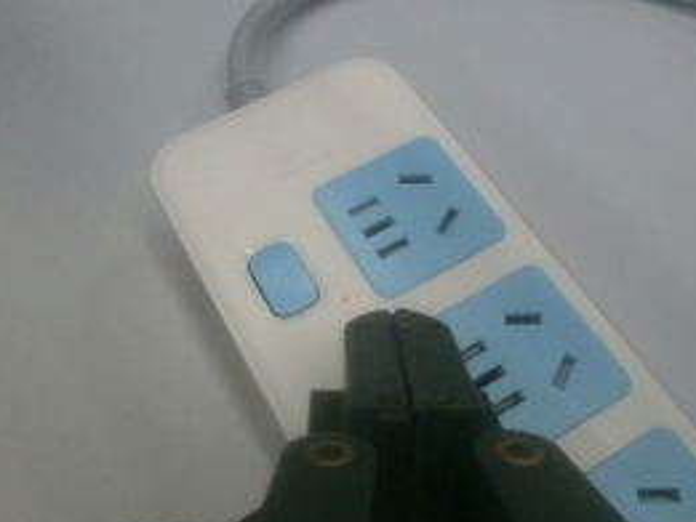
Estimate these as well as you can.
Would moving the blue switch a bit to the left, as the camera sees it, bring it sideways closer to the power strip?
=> no
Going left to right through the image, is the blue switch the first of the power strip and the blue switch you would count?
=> yes
